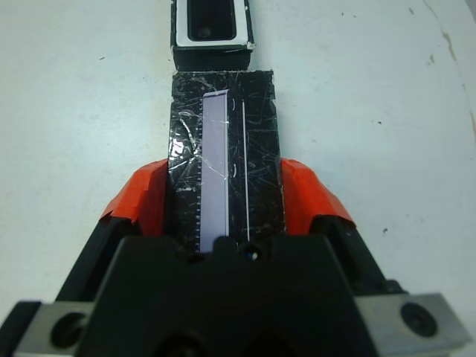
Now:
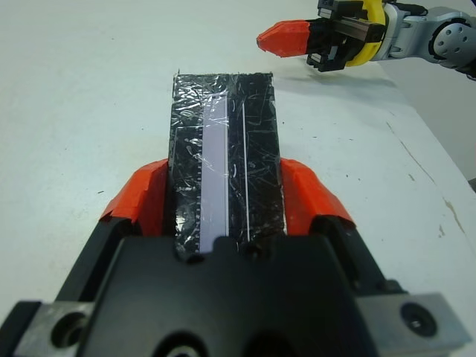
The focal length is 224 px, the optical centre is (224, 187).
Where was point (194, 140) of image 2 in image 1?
moved
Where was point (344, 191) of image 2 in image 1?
[337, 28]
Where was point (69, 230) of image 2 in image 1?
[82, 91]
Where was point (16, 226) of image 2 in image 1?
[39, 94]
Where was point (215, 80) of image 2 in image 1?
moved
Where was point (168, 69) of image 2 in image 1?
out of view
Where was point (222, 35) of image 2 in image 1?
out of view
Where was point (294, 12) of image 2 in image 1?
out of view
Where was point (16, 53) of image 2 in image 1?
out of view
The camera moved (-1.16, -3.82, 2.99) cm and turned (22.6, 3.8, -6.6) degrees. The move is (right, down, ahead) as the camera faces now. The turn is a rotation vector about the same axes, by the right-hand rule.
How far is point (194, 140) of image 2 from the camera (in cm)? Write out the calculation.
In image 1: it moved, so can't triangulate
Estimated depth ≈ 12.0 cm
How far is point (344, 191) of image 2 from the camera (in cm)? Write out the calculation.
In image 1: (337, 28)
Lens distortion: small
With the camera's turn undone = (337, 28) rotated by (-22.6, -3.8, 6.6) degrees = (313, 149)
Disparity in y = 149 - 191 = -42 px
Pixels from centre = 149 - 187 = -38 px
Depth = (focal length · move down - pixels from centre · move ahead) / disparity = (224 · (-3.82) - (-38) · 2.99) / (-42) = (-855.68 - (-113.62)) / (-42) = -742.06 / (-42) = 17.7 cm
